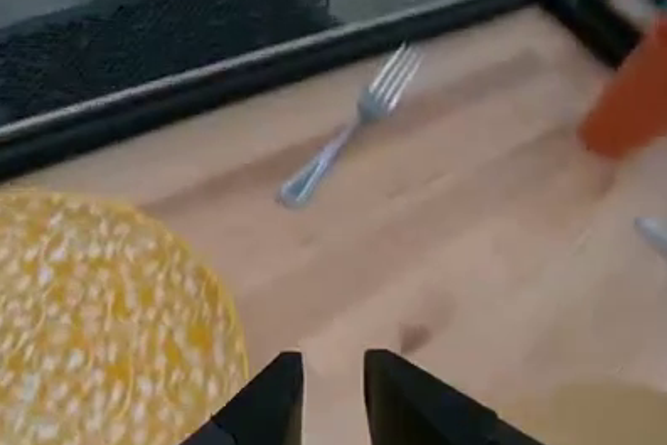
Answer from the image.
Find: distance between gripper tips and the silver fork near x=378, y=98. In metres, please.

0.397m

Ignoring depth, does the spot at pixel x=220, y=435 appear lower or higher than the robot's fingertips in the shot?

lower

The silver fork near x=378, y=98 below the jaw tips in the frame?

no

